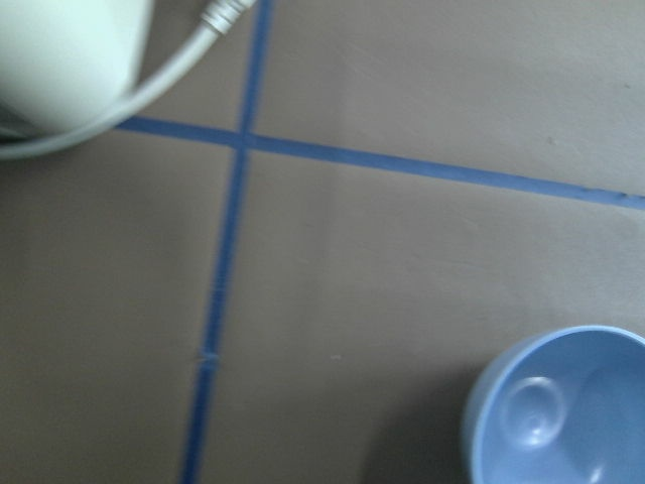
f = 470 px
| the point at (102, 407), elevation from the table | 0 millimeters. |
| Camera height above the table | 292 millimeters. |
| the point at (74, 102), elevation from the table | 57 millimeters. |
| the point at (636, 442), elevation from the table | 29 millimeters. |
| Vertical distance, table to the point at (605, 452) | 18 millimeters. |
